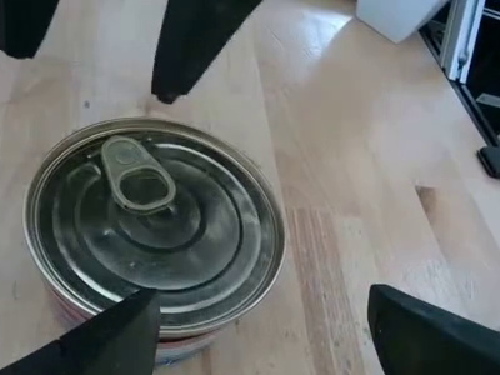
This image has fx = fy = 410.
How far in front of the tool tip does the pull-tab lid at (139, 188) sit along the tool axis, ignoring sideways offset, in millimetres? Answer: approximately 36 mm
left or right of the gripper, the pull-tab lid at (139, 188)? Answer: left
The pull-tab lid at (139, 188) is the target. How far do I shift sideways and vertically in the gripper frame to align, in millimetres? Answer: left by 39 mm / up by 22 mm
